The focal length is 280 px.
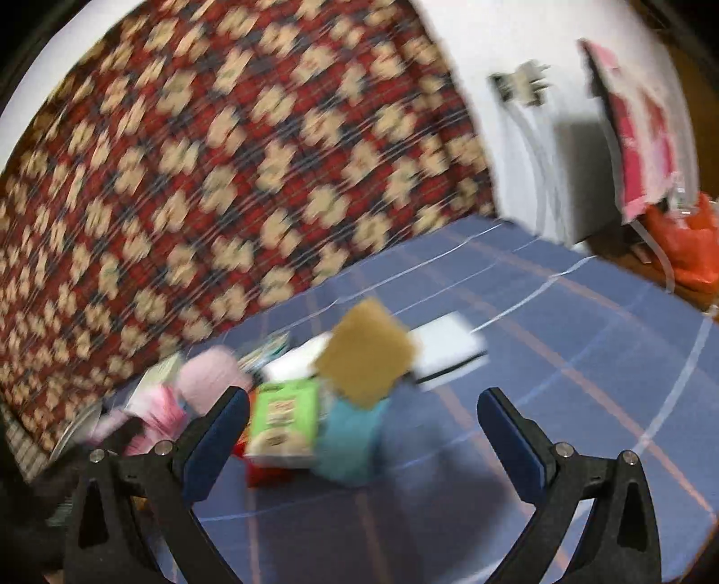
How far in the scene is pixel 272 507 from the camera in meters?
0.161

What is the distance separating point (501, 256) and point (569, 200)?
19.42 inches

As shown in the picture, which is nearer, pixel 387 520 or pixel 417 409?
pixel 387 520

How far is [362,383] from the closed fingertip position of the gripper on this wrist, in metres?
0.070

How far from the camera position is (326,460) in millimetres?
165

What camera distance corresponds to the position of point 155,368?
0.333 metres

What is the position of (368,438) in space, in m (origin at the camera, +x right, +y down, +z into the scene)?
(0.004, 0.089, 0.177)

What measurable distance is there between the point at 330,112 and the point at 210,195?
9.58 inches

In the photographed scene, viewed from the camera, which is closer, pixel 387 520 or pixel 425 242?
pixel 387 520

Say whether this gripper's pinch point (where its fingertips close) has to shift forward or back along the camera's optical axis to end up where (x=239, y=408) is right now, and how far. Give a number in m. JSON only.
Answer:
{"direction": "back", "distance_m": 0.032}

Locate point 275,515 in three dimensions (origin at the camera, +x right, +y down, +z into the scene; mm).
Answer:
(-65, 152, 155)

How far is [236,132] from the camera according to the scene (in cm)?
35.1

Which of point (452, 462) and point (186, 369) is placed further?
point (186, 369)

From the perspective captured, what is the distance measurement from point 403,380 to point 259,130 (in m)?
0.436

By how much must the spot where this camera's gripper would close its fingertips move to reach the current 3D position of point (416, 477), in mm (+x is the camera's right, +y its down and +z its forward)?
(34, 73, 25)

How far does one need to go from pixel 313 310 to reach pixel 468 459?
31.9cm

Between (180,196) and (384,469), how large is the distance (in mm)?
480

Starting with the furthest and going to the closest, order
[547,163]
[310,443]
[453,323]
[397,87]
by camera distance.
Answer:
[547,163] > [397,87] > [453,323] > [310,443]

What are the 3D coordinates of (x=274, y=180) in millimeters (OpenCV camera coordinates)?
(-149, -218, 412)

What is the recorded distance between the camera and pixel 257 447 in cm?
16.3

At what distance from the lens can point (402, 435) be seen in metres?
0.186

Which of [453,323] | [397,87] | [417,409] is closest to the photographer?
[417,409]

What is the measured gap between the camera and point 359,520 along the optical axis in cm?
13.9

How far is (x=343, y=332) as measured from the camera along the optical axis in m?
0.196

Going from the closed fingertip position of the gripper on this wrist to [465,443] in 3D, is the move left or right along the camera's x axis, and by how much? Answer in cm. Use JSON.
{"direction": "right", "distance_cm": 6.8}

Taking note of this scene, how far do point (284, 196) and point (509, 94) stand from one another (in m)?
0.564

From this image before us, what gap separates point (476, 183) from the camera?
0.466m
